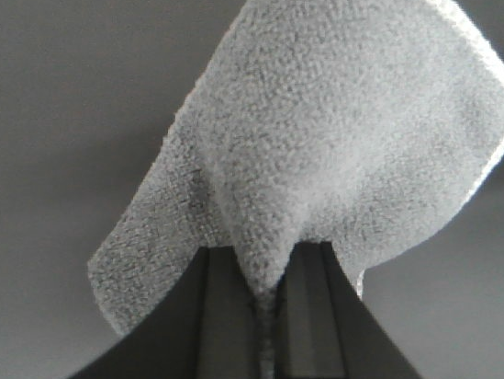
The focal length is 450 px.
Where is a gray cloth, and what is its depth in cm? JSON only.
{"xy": [351, 110], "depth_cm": 11.9}
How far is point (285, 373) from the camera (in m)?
0.073
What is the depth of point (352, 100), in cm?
11.8
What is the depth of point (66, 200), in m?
0.258
